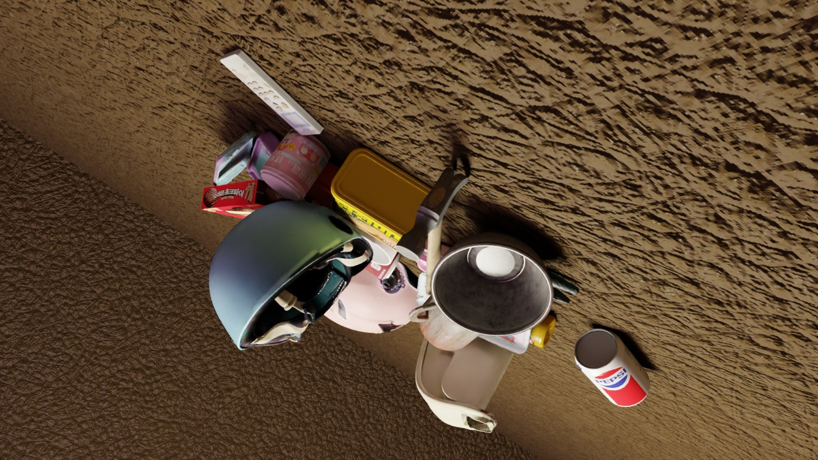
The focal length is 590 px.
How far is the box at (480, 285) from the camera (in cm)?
89.5
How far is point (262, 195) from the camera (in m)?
0.921
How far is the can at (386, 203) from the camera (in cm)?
75.2
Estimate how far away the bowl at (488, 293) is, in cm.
71.9
